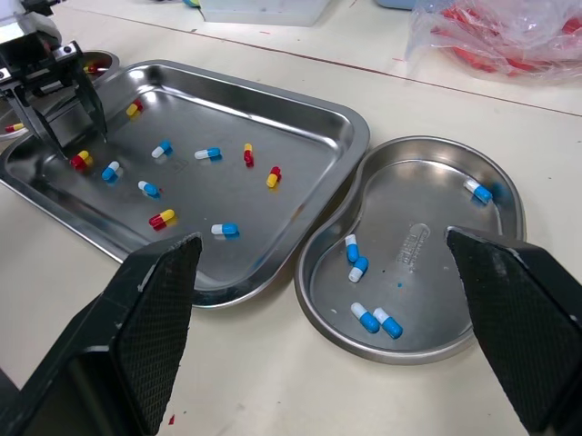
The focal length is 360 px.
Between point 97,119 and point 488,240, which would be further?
point 97,119

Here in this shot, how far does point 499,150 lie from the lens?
0.281 m

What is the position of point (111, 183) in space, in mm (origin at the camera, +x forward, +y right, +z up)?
(321, -163, 33)

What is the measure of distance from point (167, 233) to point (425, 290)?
0.189 metres

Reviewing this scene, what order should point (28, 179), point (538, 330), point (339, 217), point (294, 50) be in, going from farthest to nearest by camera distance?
point (294, 50) → point (28, 179) → point (339, 217) → point (538, 330)

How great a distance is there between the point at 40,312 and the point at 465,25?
0.442 meters

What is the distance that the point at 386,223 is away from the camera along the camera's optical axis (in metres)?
0.250

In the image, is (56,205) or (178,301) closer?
(178,301)

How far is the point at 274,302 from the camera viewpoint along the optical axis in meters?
0.222

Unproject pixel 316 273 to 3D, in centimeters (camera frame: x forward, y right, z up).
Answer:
(22.7, 1.6, -3.5)

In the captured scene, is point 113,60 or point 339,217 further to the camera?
point 113,60

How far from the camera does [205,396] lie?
0.639 feet

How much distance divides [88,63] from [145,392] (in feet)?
1.675

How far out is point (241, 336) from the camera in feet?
0.695

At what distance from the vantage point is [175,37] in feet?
1.614

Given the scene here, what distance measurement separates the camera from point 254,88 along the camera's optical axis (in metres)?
0.346

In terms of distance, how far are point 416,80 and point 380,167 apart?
0.141m

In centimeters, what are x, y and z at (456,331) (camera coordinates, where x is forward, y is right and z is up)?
(19.5, 9.1, -6.2)

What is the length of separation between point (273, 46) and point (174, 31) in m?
0.169

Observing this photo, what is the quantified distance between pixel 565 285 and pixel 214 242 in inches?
8.89

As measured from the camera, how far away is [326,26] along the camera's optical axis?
1.489 feet

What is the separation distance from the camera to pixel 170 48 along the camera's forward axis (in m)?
0.472

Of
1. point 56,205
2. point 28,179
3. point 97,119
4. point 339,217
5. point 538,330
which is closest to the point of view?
point 538,330
